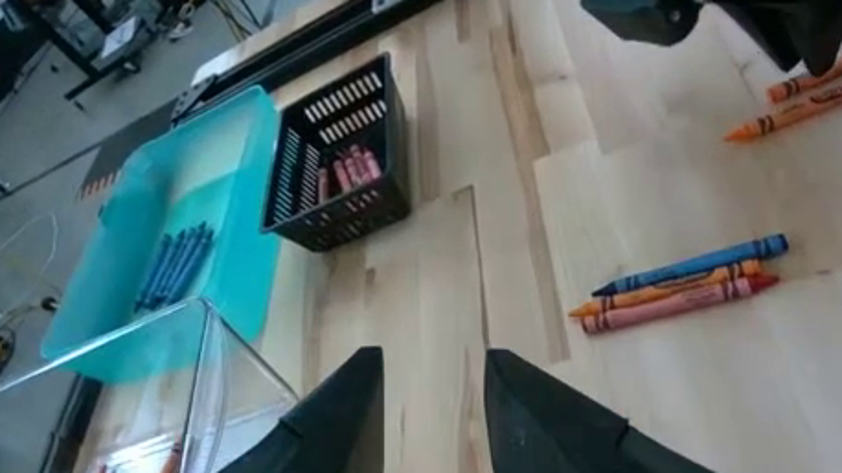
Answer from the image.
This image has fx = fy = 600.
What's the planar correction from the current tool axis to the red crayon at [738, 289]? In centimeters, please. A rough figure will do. To line the gripper up with the red crayon at [738, 289] in its own frame, it should move 16 centimeters to the right and 5 centimeters down.
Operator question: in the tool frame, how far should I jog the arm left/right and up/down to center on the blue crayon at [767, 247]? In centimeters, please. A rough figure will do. Shift 17 centimeters to the right and 3 centimeters down.
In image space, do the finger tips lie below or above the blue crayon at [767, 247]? In the image, the finger tips are below the blue crayon at [767, 247].
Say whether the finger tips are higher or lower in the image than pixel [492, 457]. The finger tips are higher in the image.
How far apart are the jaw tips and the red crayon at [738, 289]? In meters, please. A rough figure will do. 0.23 meters.
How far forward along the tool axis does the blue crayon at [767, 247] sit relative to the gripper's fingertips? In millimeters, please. Approximately 173 millimeters.
